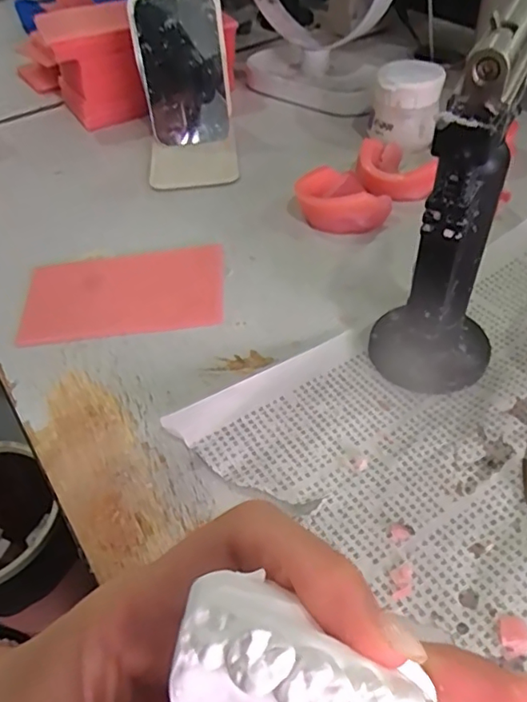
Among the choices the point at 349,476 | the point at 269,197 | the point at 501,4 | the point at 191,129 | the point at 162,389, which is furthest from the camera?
the point at 501,4

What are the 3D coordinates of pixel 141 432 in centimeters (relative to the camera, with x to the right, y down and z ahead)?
(-6.0, 4.1, 26.5)

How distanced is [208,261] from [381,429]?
0.517 ft

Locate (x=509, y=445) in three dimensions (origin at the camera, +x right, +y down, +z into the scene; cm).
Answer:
(11.2, 4.3, 24.2)

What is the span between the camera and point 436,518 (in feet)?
0.72

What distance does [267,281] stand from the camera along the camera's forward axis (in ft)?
1.11

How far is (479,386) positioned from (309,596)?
0.640 ft

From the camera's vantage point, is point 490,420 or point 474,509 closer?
point 474,509

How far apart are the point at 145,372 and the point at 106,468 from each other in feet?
0.20

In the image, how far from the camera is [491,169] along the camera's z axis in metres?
0.21

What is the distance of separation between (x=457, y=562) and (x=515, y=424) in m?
0.08

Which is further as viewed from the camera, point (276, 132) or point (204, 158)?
point (276, 132)

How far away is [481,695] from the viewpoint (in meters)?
0.11

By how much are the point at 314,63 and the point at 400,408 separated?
1.334 feet

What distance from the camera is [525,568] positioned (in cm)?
20.1

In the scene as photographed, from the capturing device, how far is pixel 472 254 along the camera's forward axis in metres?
0.24

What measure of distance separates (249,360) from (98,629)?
184mm

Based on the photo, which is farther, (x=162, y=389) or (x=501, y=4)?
(x=501, y=4)

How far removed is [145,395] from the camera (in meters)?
0.28

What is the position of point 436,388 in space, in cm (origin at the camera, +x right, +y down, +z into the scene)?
(8.6, 2.0, 26.9)

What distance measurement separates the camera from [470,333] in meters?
0.29

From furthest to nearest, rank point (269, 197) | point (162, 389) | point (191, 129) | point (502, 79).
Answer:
point (191, 129) > point (269, 197) > point (162, 389) > point (502, 79)

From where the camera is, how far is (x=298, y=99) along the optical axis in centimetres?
52.5
